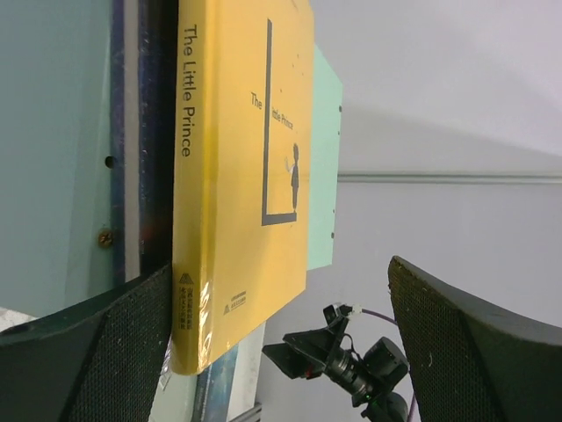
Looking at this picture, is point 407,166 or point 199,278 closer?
point 199,278

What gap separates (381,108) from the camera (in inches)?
26.99

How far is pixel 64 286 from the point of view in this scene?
0.145m

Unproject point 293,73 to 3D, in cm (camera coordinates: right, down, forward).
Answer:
(0.5, -8.7, 21.6)

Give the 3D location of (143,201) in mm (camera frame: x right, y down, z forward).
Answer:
(-58, -4, 140)

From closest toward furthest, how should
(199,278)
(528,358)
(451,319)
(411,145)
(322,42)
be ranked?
(528,358) < (451,319) < (199,278) < (322,42) < (411,145)

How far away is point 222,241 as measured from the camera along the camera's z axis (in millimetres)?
138

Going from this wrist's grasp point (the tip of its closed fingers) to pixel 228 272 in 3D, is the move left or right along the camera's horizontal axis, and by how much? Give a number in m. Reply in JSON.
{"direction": "left", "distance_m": 0.022}

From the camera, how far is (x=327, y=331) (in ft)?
1.961

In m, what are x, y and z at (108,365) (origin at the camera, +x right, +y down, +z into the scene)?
(-0.042, 0.036, 0.080)

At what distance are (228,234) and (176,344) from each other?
0.046 m

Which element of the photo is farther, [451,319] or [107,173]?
[107,173]

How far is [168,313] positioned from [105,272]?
0.043 meters

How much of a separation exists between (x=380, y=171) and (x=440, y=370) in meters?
1.010

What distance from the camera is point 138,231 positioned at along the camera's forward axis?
5.48 inches

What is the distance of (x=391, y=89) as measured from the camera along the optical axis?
2.000 ft

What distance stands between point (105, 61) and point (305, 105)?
137 millimetres

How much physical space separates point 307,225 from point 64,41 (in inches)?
7.18

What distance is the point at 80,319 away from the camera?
76 mm

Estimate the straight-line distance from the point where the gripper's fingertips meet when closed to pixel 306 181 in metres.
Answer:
0.116

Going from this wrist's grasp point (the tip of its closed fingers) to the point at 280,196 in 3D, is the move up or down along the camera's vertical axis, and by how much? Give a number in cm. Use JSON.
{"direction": "up", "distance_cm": 2.8}

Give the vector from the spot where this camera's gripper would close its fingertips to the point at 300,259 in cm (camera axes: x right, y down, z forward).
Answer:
(1.2, 1.6, 10.4)

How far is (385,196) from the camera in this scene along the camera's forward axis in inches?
40.72

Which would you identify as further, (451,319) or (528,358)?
(451,319)

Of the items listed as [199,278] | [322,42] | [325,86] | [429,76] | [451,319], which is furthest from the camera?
[429,76]

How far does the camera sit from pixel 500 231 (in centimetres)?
89.5

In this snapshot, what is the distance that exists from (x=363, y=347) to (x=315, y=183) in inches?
29.74
